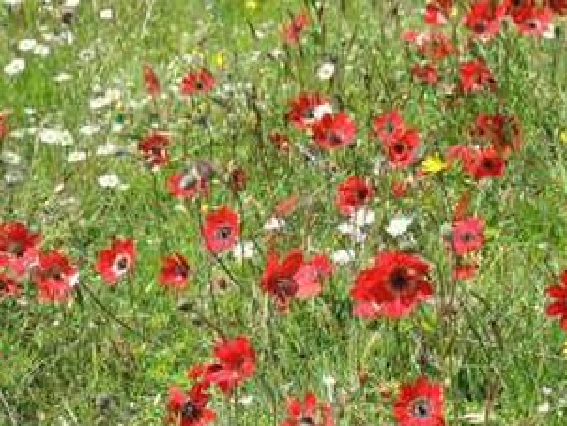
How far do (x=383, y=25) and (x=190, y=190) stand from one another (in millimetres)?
1506

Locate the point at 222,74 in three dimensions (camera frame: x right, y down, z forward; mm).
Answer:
(-174, -397, 5016)

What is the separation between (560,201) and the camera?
13.3 feet

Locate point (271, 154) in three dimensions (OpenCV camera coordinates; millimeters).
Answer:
(-30, -144, 4339)

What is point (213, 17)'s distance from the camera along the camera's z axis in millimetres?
5458

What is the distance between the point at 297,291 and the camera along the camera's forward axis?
3.09 m

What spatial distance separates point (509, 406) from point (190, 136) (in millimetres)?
1603

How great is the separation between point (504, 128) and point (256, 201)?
62cm

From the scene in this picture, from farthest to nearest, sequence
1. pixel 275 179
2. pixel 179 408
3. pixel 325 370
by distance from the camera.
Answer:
pixel 275 179 → pixel 325 370 → pixel 179 408

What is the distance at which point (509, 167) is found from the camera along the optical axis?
417cm

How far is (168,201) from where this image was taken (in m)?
4.42

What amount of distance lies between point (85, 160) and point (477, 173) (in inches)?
50.3

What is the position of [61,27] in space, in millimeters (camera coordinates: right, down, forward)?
(-678, -567, 5388)

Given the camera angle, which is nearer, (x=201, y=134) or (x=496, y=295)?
(x=496, y=295)

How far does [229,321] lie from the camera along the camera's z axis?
3.67m

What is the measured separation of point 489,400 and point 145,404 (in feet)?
2.97

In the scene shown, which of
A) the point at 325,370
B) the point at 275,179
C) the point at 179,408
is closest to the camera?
the point at 179,408

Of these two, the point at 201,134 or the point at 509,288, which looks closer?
the point at 509,288

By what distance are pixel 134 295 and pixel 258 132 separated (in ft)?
1.57

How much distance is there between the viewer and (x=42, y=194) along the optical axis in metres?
4.47

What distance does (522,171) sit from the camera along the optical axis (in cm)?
415

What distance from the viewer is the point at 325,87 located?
15.4ft

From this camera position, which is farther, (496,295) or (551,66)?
(551,66)
